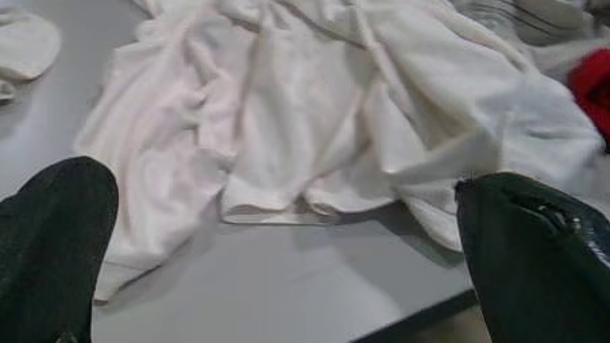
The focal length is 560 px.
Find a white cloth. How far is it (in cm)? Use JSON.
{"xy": [316, 88], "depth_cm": 35.1}
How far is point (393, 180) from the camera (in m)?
0.297
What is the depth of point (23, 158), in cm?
36.6
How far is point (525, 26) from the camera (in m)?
0.369
